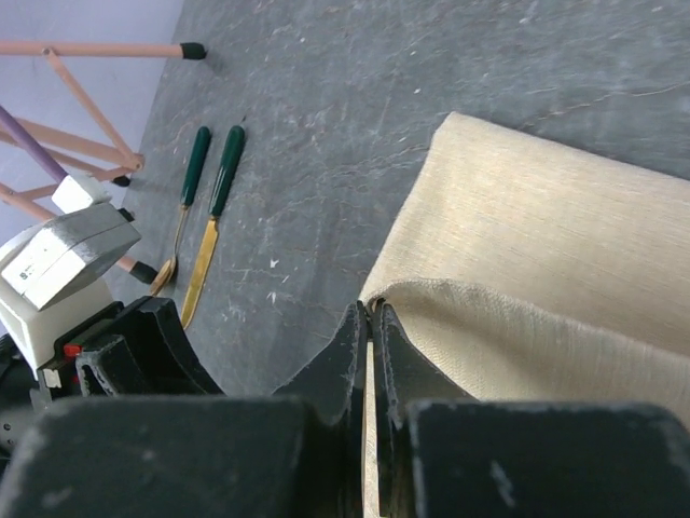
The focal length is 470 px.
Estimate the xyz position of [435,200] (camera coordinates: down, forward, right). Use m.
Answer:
(-0.026, 0.206, 0.040)

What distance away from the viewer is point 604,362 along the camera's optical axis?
0.442ft

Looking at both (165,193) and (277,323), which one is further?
(165,193)

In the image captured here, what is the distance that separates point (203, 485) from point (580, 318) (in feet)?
0.501

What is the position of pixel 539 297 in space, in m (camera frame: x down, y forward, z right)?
(0.014, 0.165, 0.071)

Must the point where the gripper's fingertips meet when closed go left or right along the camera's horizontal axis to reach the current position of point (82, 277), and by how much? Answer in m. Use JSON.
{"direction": "left", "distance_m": 0.125}

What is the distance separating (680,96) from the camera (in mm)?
146

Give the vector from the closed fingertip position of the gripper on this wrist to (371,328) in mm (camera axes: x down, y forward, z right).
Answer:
(1, -29, -2)

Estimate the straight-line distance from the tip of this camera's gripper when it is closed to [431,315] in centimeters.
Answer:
2.2

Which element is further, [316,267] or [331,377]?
[316,267]

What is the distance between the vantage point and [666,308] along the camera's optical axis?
5.40 inches

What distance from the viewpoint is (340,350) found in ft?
0.338

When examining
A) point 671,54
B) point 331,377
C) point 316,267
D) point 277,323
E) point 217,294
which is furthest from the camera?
point 217,294

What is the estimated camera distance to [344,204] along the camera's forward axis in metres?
0.282

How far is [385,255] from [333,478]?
0.173m

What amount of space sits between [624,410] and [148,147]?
0.734m

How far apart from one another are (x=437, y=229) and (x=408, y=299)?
0.058 meters

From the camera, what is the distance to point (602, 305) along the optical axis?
15.0 cm

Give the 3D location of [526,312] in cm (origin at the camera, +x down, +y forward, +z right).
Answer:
(1.7, 14.3, 5.7)

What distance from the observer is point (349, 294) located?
26.2cm

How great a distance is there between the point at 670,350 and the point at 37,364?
24.6cm

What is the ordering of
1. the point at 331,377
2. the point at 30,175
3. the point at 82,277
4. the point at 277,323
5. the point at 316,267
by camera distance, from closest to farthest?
the point at 331,377 < the point at 82,277 < the point at 316,267 < the point at 277,323 < the point at 30,175

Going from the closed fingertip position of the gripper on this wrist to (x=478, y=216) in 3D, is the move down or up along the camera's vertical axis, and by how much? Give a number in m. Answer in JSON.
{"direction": "up", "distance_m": 0.035}

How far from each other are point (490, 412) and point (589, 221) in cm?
14.2

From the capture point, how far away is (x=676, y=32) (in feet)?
0.495

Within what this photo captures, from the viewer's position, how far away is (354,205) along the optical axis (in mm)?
274

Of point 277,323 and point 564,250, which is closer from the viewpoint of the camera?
point 564,250
